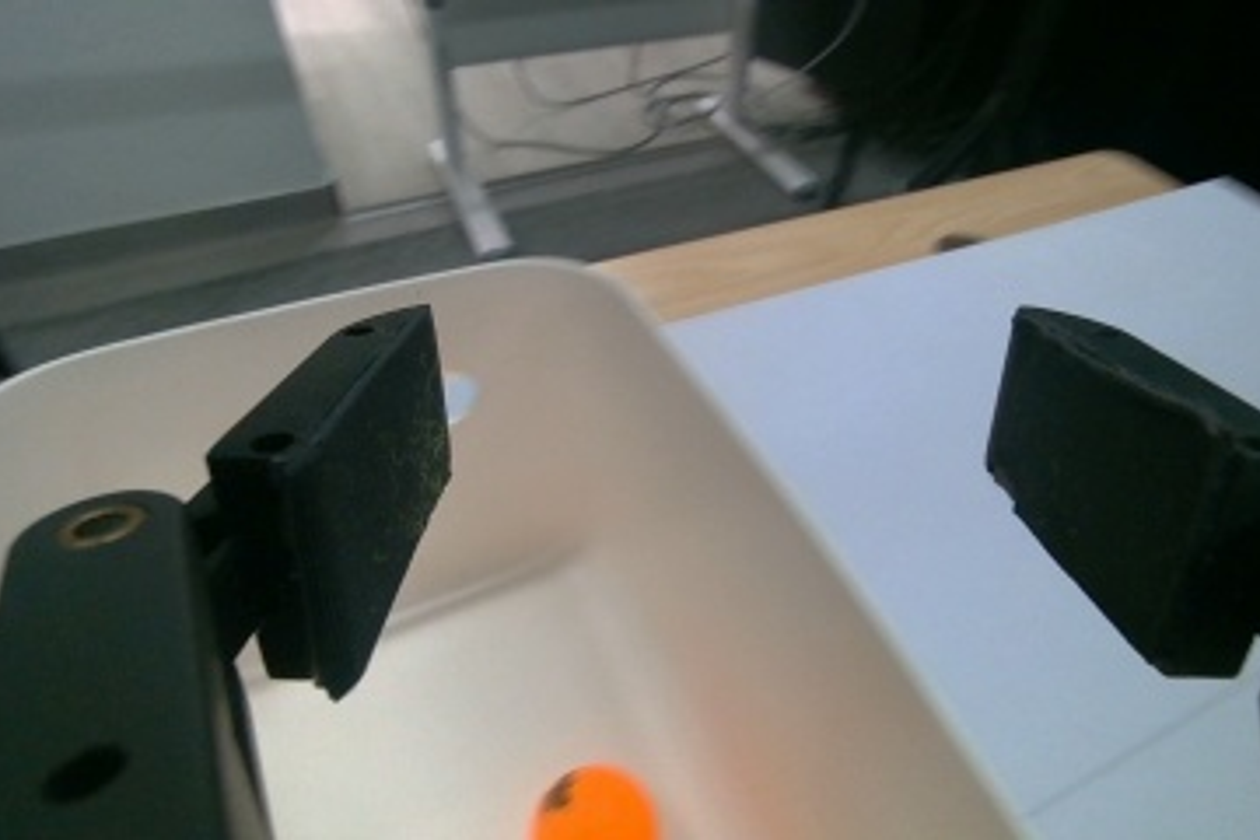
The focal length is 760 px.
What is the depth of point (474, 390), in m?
0.270
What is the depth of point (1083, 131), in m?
1.521
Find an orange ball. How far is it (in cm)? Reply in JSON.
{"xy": [596, 806], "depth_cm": 25.0}
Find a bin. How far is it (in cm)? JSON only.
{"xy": [754, 526], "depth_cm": 19.8}
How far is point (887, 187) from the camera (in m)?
1.956
